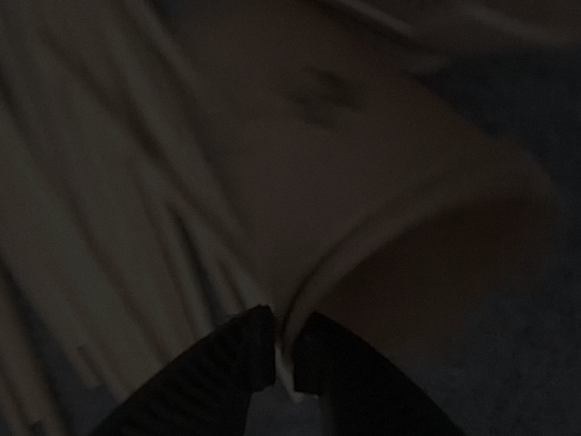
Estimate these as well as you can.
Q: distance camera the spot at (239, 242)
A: 209mm
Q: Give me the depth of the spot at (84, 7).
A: 189mm
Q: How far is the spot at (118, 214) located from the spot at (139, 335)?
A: 47mm
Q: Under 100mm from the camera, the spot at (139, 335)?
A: no
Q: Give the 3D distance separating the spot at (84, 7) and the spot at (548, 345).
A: 220mm
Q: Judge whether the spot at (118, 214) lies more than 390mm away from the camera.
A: no
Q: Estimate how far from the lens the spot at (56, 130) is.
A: 199mm
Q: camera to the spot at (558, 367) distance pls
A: 221mm
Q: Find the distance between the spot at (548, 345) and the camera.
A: 218mm
